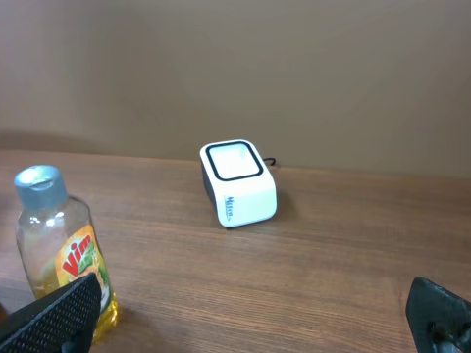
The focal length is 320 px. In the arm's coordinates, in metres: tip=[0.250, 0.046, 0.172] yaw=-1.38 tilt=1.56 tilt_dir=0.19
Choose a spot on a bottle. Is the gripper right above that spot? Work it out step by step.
Bottle: at (57, 241)
Going straight down, the gripper lands: below the image
Offset right in the image ≈ -0.155 m
Offset up in the image ≈ 0.127 m
Image right, in the arm's axes = (cos(yaw), sin(yaw)) = (cos(-1.38), sin(-1.38)) = (0.190, -0.982)
Image up, in the arm's axes = (-sin(yaw), cos(yaw)) = (0.982, 0.190)
Move = offset right · image right + offset up · image up = -0.155 · (0.190, -0.982) + 0.127 · (0.982, 0.190) = (0.095, 0.176) m
New position = tip + move = (0.250, 0.046) + (0.095, 0.176) = (0.345, 0.222) m
Distance to move = √(0.095² + 0.176²) = 0.200 m
Lined up (within 0.02 m)? 0.200 ≥ 0.02, so no
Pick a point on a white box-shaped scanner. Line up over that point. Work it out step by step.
White box-shaped scanner: at (238, 180)
Going straight down, the gripper lands: below the image
Offset right in the image ≈ -0.025 m
Offset up in the image ≈ 0.328 m
Image right, in the arm's axes = (cos(yaw), sin(yaw)) = (cos(-1.38), sin(-1.38)) = (0.190, -0.982)
Image up, in the arm's axes = (-sin(yaw), cos(yaw)) = (0.982, 0.190)
Move = offset right · image right + offset up · image up = -0.025 · (0.190, -0.982) + 0.328 · (0.982, 0.190) = (0.317, 0.087) m
New position = tip + move = (0.250, 0.046) + (0.317, 0.087) = (0.567, 0.133) m
Distance to move = √(0.317² + 0.087²) = 0.329 m
Already lined up (within 0.02 m)? 0.329 ≥ 0.02, so no
